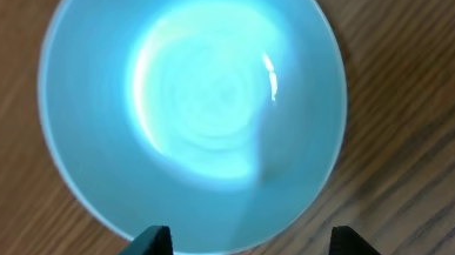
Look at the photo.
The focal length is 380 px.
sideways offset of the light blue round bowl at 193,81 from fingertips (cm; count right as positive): -2.5
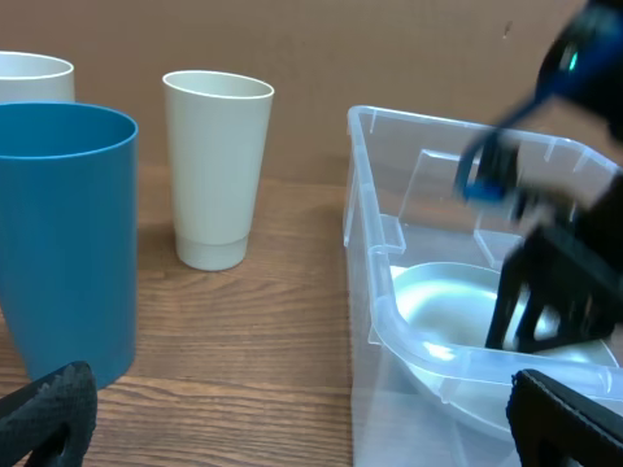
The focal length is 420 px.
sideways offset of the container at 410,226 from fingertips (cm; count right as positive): 12.9
